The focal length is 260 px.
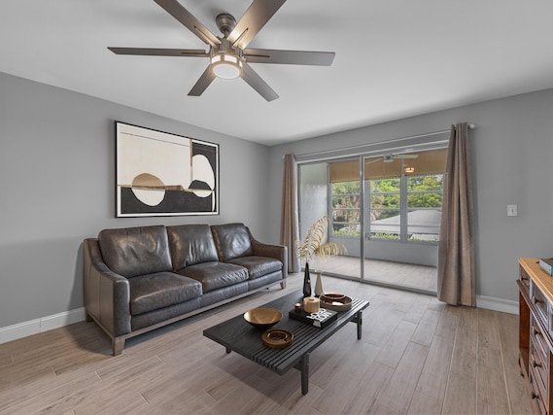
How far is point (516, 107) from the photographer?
2.96m

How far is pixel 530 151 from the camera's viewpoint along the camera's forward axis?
9.47 feet

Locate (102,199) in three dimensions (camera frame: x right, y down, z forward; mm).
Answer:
(-2038, -92, 3005)

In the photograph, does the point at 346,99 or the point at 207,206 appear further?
the point at 207,206

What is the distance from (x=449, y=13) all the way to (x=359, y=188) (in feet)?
9.25

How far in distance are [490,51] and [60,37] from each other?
3337mm

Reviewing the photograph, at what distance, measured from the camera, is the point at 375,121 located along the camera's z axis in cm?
382

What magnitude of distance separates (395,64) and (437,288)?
2728 millimetres

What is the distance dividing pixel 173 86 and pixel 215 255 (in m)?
2.18

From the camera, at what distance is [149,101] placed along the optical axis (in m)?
3.05

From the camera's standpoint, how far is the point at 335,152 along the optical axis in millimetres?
4417

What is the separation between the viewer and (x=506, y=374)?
1900mm

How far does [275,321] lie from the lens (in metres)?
1.95

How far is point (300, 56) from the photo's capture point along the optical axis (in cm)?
172

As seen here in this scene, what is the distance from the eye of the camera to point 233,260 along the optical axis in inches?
143

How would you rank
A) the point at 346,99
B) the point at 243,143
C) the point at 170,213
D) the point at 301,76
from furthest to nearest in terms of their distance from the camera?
the point at 243,143 → the point at 170,213 → the point at 346,99 → the point at 301,76

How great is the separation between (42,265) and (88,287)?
1.61 feet

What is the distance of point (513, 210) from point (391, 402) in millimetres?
2668

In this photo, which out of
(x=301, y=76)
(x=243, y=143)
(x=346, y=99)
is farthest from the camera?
(x=243, y=143)

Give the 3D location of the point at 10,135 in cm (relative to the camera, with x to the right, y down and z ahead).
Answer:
(-252, -68, 241)

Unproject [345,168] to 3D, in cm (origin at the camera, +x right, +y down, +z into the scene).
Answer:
(119, -68, 452)

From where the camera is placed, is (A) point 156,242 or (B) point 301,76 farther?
(A) point 156,242

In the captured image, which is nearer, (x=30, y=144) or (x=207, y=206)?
(x=30, y=144)
